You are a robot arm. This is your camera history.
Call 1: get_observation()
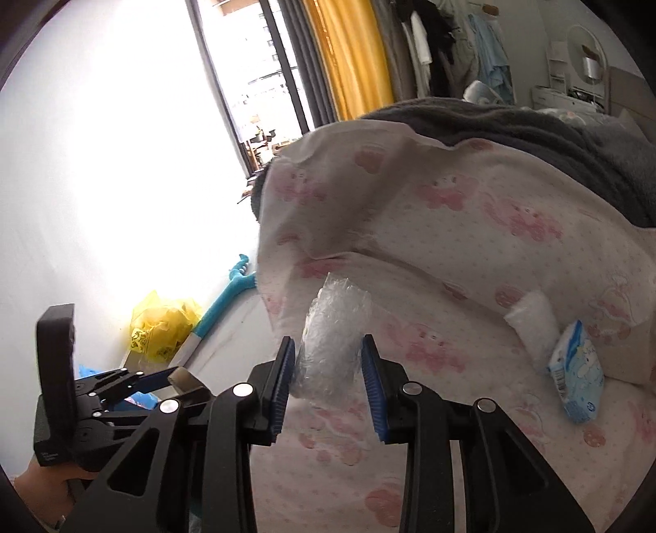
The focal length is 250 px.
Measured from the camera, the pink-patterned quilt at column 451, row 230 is 8.3 inches away.
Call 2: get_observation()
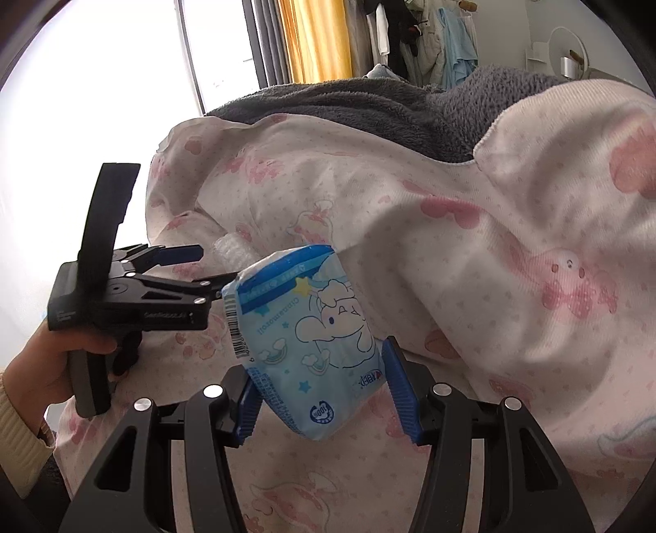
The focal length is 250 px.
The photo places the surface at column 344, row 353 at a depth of 4.0 inches.
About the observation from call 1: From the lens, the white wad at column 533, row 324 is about 5.4 inches away.
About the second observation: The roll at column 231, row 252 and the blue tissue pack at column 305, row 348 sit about 6.0 inches from each other.
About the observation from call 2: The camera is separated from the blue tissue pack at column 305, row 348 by 3.8 inches.
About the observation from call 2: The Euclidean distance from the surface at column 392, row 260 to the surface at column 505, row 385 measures 3.9 inches.
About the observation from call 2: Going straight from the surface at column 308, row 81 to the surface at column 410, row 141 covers 68.2 inches.
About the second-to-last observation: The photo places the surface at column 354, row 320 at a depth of 4.5 inches.
